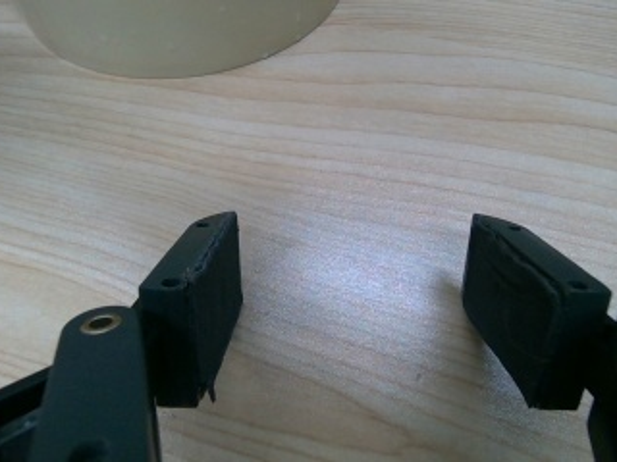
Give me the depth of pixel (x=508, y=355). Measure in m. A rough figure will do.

0.08 meters

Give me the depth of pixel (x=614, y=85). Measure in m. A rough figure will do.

0.14 meters

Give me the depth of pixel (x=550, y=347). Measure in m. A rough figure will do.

0.07 meters

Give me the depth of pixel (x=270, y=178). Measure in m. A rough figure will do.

0.13 meters

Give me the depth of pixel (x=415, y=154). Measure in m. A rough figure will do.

0.13 meters

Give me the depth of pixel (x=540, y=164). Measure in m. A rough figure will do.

0.13 meters

